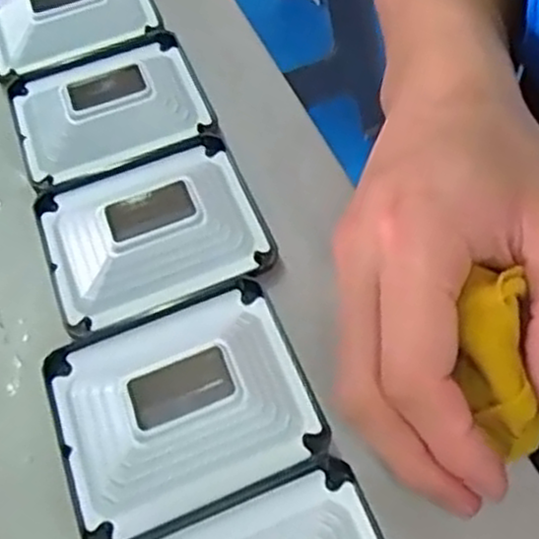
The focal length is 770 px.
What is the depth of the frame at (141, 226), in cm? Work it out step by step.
Endpoints: (51, 274), (255, 206)
Real size ≈ 8.2 cm
Apparent size = √((255 − 51)² + (274 − 206)²) = 215 px
Depth = focal length × real size ÷ apparent size = 770 × 8.2 ÷ 215 = 29.4 cm
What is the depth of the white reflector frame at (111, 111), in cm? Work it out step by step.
Endpoints: (20, 141), (196, 80)
Real size ≈ 8.0 cm
Apparent size = √((196 − 20)² + (141 − 80)²) = 186 px
Depth = focal length × real size ÷ apparent size = 770 × 8.0 ÷ 186 = 33.1 cm
